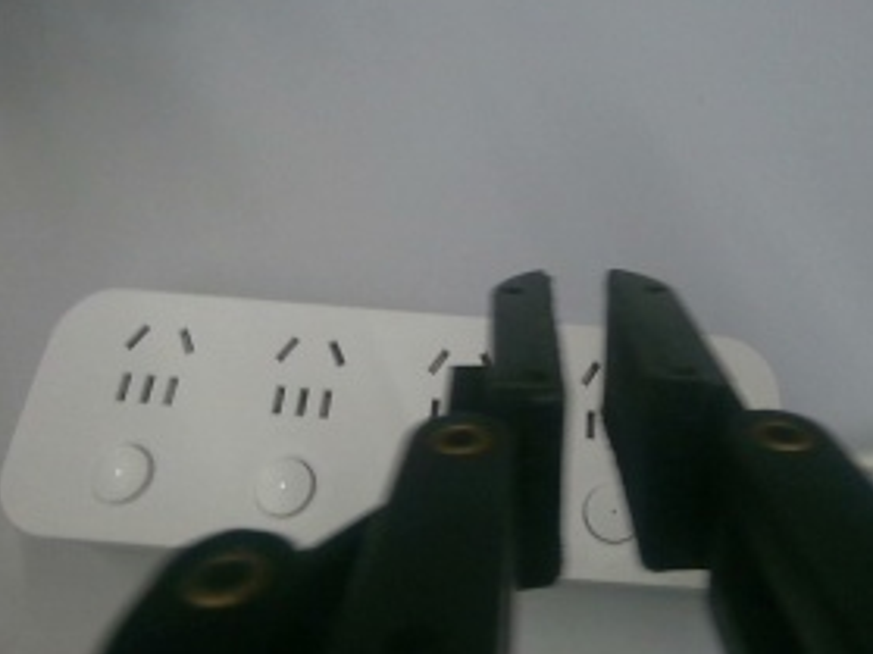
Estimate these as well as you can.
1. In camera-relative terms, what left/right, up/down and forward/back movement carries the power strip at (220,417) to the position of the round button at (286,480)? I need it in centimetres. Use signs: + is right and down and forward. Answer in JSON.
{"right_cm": 2.0, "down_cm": 1.5, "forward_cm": -0.7}
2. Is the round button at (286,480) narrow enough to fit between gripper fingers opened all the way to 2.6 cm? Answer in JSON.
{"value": true}
